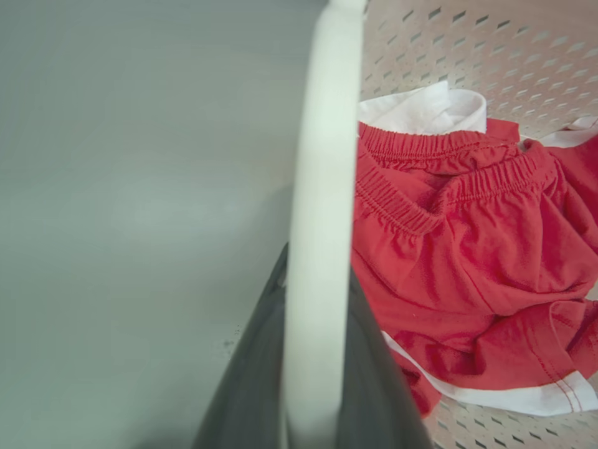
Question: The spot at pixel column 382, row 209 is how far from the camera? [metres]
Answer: Approx. 0.162m.

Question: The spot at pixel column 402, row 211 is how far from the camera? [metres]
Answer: Approx. 0.159m.

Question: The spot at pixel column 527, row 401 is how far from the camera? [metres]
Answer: Approx. 0.170m.

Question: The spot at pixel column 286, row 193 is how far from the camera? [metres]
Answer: Approx. 0.223m.

